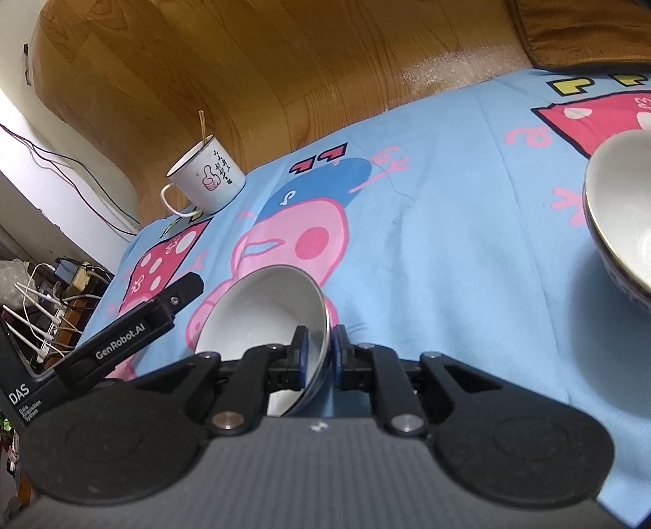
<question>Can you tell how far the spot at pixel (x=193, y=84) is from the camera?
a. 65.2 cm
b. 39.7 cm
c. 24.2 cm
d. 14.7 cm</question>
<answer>b. 39.7 cm</answer>
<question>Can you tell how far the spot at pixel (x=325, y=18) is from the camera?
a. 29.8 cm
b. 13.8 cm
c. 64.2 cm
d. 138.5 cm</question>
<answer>a. 29.8 cm</answer>
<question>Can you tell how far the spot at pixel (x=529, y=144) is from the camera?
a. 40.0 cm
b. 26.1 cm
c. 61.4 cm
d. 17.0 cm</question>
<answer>d. 17.0 cm</answer>
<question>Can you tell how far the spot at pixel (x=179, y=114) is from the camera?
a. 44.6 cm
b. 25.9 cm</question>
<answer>a. 44.6 cm</answer>
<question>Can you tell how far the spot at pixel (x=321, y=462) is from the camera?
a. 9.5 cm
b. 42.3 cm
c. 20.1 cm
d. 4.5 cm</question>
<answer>d. 4.5 cm</answer>
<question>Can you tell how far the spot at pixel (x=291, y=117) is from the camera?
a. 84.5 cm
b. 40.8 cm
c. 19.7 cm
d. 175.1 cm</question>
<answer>b. 40.8 cm</answer>
